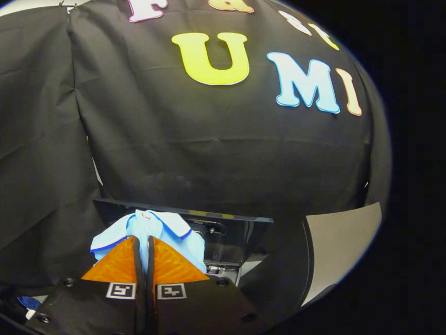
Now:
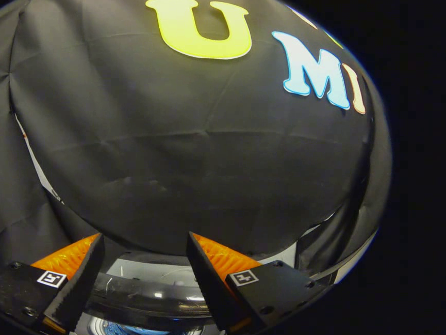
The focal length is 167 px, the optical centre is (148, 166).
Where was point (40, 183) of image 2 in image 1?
[95, 174]
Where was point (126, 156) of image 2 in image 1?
[162, 156]
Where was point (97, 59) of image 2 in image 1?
[142, 86]
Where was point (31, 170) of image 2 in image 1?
[89, 163]
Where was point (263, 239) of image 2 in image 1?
[272, 235]
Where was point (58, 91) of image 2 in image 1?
[114, 107]
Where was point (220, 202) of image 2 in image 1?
[232, 195]
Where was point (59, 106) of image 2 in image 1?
[115, 118]
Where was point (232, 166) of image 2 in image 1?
[240, 165]
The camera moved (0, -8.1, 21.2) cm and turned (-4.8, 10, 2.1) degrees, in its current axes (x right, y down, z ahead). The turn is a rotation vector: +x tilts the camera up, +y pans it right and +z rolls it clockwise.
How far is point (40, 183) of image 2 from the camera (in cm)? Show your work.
Same point in image 1: (95, 174)
Lens distortion: too large to triangulate
Depth ≈ 53.0 cm
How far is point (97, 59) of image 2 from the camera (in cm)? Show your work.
Same point in image 1: (142, 86)
Lens distortion: too large to triangulate
Depth ≈ 36.6 cm
